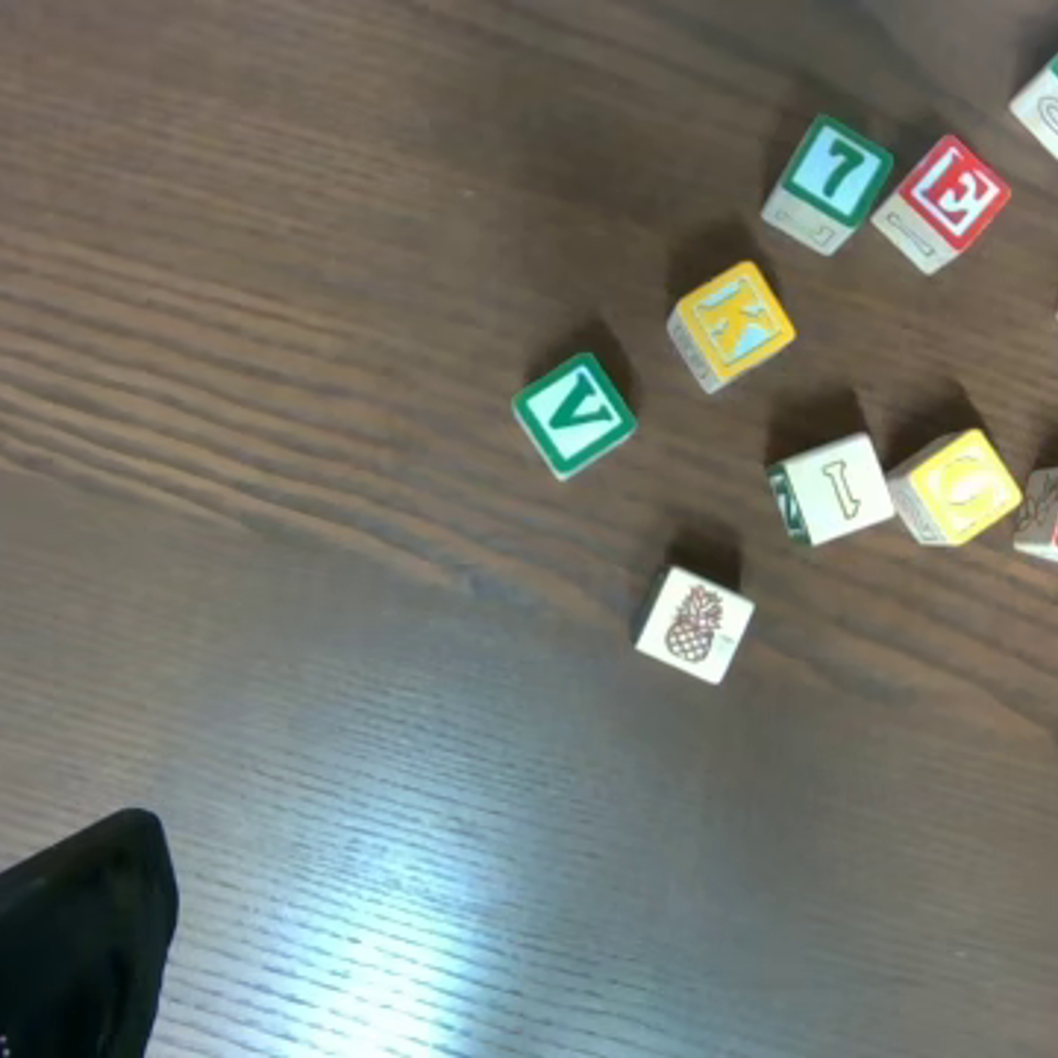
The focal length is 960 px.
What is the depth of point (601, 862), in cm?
33.7
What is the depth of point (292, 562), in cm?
33.0
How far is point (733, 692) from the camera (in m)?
0.34
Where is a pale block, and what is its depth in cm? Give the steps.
Location: (692, 627)
Edges: (648, 604), (739, 646)
Size in pixels = √((739 − 648)² + (646 − 604)²) = 100 px
Real size ≈ 3.3 cm
Depth = focal length × real size ÷ size in pixels = 960 × 3.3 ÷ 100 = 31.7 cm
